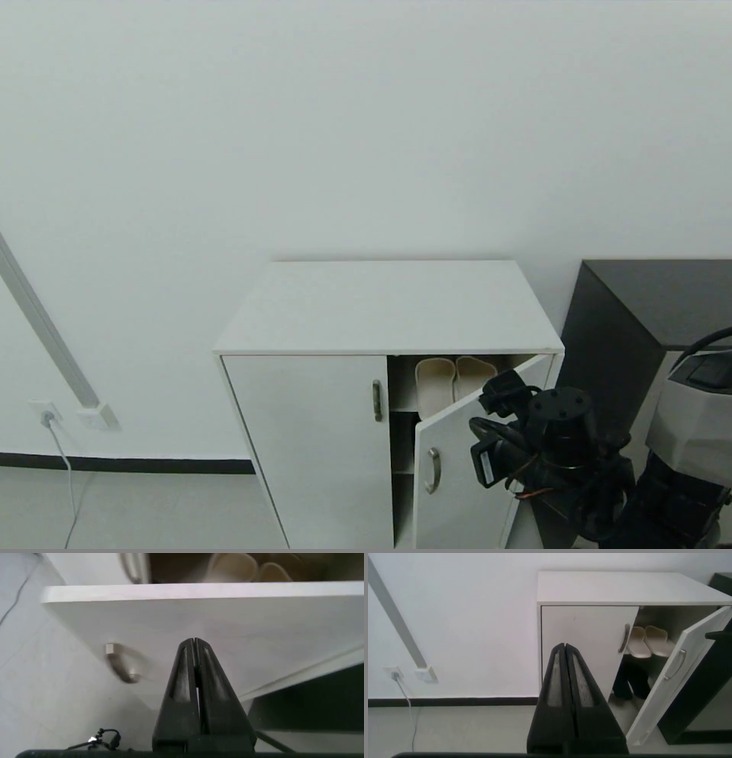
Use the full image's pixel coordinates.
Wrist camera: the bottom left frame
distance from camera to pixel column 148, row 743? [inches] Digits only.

34.5

